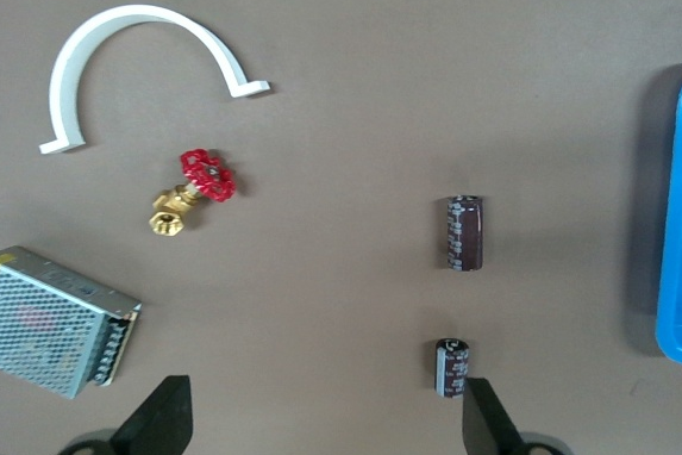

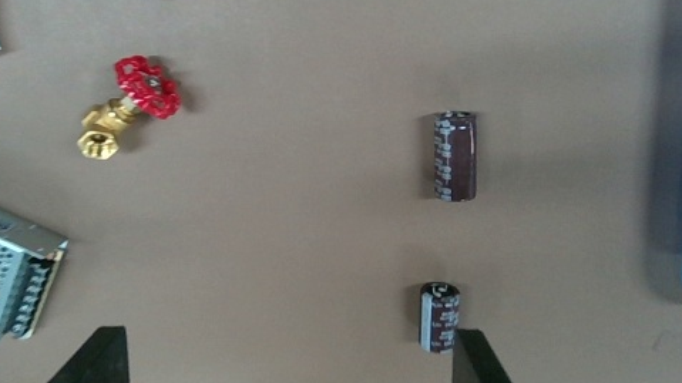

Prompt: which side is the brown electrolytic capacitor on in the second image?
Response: right

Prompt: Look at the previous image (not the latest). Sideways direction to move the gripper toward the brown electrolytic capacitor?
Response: right

